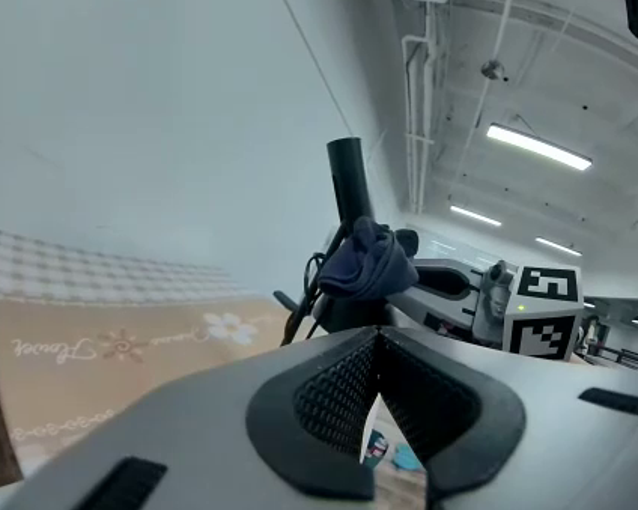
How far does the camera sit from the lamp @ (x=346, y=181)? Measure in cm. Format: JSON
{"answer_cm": 25.2}
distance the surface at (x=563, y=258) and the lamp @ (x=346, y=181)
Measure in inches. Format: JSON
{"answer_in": 264.7}
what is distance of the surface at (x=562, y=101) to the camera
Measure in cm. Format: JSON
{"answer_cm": 126.2}
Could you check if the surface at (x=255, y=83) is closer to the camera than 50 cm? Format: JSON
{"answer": false}
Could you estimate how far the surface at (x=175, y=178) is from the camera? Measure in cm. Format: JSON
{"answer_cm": 93.2}
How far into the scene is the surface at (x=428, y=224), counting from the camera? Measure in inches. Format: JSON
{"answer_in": 199.1}
